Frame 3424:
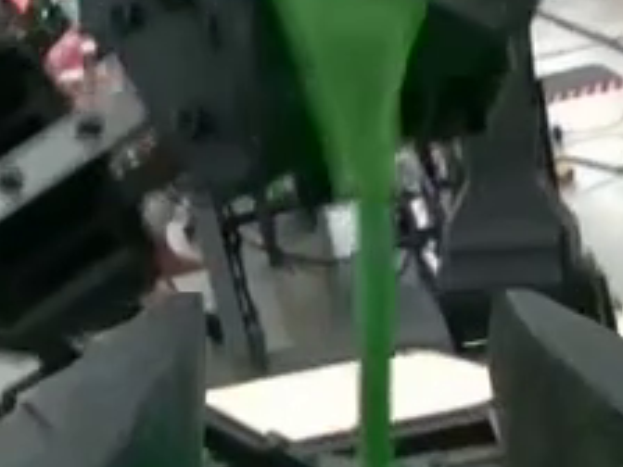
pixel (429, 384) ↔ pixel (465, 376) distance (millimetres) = 25
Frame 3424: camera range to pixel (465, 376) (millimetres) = 634
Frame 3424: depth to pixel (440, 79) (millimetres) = 150
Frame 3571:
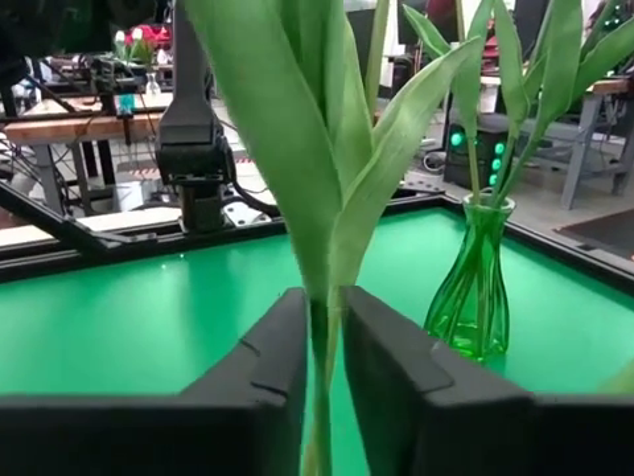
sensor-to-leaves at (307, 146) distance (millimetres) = 111
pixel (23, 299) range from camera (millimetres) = 424
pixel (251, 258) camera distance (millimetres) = 519
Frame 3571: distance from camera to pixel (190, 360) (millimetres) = 350
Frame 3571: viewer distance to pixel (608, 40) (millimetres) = 256
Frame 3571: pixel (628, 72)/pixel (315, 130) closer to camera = pixel (315, 130)
